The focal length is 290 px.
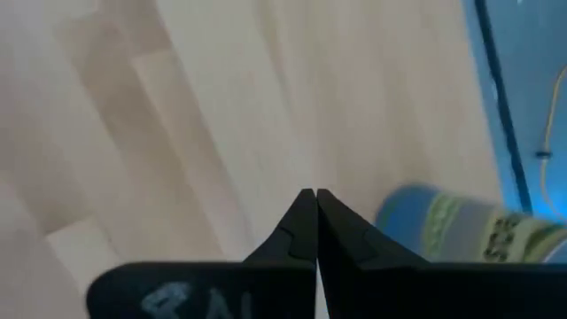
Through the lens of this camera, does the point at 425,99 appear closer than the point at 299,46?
No

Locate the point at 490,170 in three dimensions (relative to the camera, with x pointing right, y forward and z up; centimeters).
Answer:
(16.3, 22.4, -1.0)

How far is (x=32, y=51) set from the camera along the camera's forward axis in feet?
0.829

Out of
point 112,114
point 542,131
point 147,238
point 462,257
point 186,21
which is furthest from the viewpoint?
point 542,131

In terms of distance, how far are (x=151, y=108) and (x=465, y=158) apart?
11.10 inches

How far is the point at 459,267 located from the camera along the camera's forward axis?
0.116 ft

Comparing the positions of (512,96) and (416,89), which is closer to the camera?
(416,89)

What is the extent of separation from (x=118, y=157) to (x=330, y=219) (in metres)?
0.266

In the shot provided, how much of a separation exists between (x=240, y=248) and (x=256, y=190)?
179 mm

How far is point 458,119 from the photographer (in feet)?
0.689

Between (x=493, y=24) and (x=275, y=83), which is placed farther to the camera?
(x=493, y=24)

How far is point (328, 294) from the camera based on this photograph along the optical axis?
3.25 inches

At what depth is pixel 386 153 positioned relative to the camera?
196 mm

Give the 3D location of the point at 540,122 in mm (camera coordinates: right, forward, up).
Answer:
(1443, 1590, 199)

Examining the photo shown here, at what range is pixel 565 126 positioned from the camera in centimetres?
164.6

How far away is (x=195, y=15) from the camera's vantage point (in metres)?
0.153

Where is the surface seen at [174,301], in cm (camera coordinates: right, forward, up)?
(-1.3, 3.5, -1.8)

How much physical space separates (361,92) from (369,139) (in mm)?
31

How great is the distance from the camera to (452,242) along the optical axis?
0.591ft

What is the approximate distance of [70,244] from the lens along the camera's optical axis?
0.278 metres

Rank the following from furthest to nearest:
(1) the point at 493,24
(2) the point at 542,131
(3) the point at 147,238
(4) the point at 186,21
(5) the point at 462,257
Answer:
(2) the point at 542,131 → (1) the point at 493,24 → (3) the point at 147,238 → (5) the point at 462,257 → (4) the point at 186,21

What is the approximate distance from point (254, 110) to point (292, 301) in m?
0.142

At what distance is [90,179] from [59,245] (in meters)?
0.071
